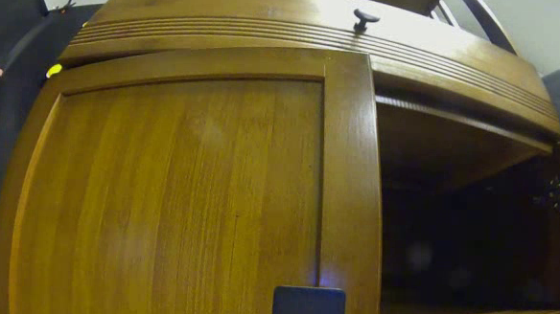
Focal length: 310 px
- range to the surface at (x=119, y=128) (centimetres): 19.4
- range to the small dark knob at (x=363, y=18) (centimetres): 26.0
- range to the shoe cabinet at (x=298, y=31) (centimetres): 25.8
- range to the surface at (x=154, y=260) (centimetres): 15.5
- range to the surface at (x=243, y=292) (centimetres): 14.9
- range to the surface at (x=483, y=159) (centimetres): 32.8
